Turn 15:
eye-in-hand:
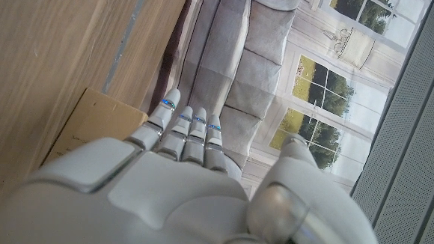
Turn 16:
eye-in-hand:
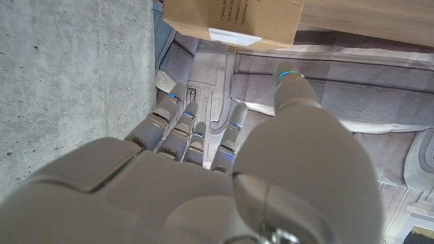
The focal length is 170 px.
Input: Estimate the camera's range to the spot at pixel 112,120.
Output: roughly 48.0 cm
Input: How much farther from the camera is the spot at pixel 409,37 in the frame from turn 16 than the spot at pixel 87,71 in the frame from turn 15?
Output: 13.0 cm
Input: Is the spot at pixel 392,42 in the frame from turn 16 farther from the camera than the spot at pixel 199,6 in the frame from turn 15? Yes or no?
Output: no
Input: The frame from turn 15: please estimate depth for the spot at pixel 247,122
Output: roughly 61.4 cm
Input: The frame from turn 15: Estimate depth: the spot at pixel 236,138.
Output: roughly 62.3 cm
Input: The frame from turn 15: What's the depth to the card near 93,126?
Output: roughly 23.1 cm
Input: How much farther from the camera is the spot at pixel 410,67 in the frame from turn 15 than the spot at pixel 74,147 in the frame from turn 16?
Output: 72.6 cm
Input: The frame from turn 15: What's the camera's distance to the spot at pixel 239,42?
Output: roughly 55.5 cm
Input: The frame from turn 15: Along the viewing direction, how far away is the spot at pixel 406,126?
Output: roughly 112.3 cm
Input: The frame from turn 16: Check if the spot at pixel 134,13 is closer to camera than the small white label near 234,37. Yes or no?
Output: no
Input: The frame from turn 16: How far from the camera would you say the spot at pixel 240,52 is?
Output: roughly 50.3 cm
